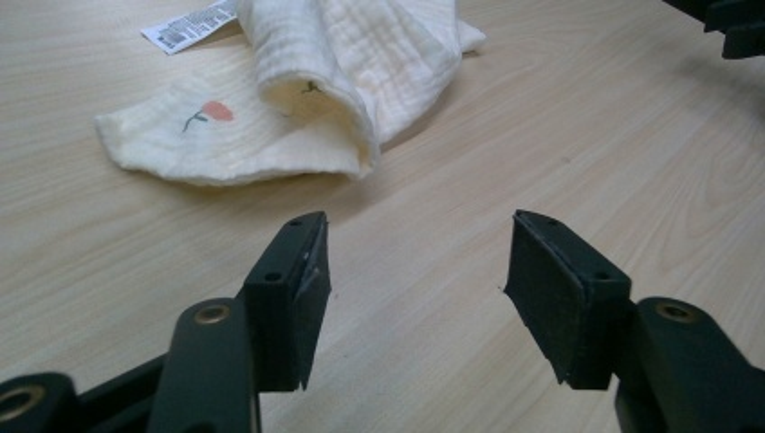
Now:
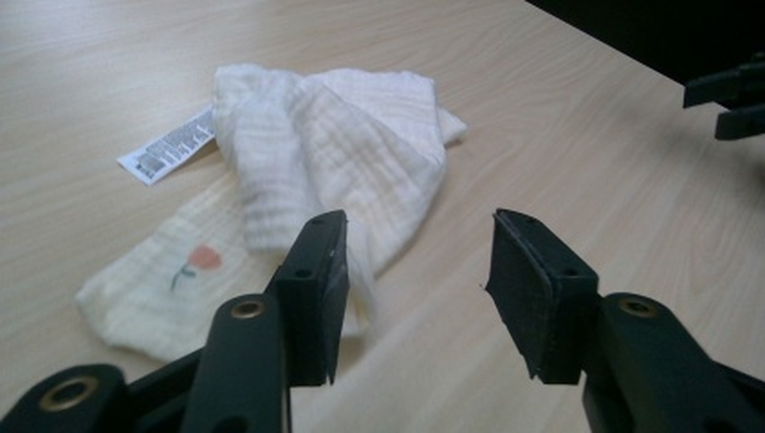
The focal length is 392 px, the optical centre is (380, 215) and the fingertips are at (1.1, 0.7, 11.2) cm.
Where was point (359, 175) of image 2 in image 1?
[373, 55]
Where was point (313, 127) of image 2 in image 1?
[330, 1]
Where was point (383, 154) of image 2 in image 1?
[397, 33]
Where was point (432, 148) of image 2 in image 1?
[448, 42]
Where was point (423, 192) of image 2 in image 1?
[435, 73]
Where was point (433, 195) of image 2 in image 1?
[446, 82]
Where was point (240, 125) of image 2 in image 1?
out of view
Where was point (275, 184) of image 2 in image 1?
[287, 21]
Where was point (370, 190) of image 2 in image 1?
[383, 70]
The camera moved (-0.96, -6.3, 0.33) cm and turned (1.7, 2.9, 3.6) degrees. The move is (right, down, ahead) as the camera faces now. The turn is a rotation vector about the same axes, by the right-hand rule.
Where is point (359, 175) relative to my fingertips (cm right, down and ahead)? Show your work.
Same point in image 1: (373, 55)
Lens distortion: small
With the camera's turn undone = (373, 55) rotated by (-1.7, -2.9, -3.6) degrees = (344, 69)
Disparity in y = 69 - 175 = -106 px
Pixels from centre = 69 - 215 = -146 px
Depth = (focal length * move down - pixels from centre * move ahead) / disparity = (392 * (-6.3) - (-146) * 0.33) / (-106) = (-2469.6 - (-48.18)) / (-106) = -2421.42 / (-106) = 22.8 cm
Right of the camera = (x - centre x) * depth / focal length = (359 - 380) * 22.8 / 392 = -1.2 cm
Down from the camera = (y - centre y) * depth / focal length = (175 - 215) * 22.8 / 392 = -2.3 cm
From the fingertips = (right, down, depth) - fingertips = (-1.2, -2.3, 22.8) - (1.1, 0.7, 11.2) = (-2.3, -3.0, 11.6) cm
Between the fingers? no
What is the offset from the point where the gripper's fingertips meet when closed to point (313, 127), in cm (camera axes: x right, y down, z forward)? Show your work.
Same point in image 1: (330, 1)
Lens distortion: small
With the camera's turn undone = (330, 1) rotated by (-1.7, -2.9, -3.6) degrees = (298, 18)
Disparity in y = 18 - 127 = -109 px
Pixels from centre = 18 - 215 = -197 px
Depth = (focal length * move down - pixels from centre * move ahead) / disparity = (392 * (-6.3) - (-197) * 0.33) / (-109) = (-2469.6 - (-65.01)) / (-109) = -2404.59 / (-109) = 22.1 cm
Right of the camera = (x - centre x) * depth / focal length = (313 - 380) * 22.1 / 392 = -3.8 cm
Down from the camera = (y - centre y) * depth / focal length = (127 - 215) * 22.1 / 392 = -5.0 cm
From the fingertips = (right, down, depth) - fingertips = (-3.8, -5.0, 22.1) - (1.1, 0.7, 11.2) = (-4.9, -5.7, 10.9) cm
Between the fingers? no
